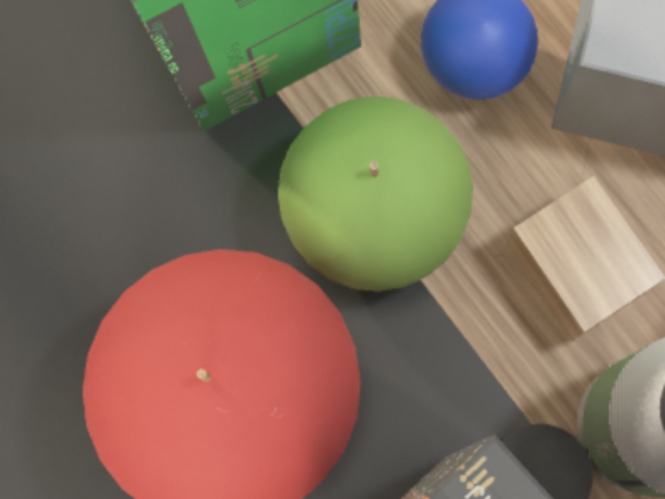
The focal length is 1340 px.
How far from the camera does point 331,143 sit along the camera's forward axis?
40.9cm

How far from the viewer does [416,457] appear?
446mm

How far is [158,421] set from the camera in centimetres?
37.8

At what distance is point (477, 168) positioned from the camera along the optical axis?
0.461 m

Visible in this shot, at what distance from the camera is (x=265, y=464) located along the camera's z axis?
38.1 centimetres

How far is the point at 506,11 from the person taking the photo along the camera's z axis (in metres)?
0.431

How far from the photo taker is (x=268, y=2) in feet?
1.270
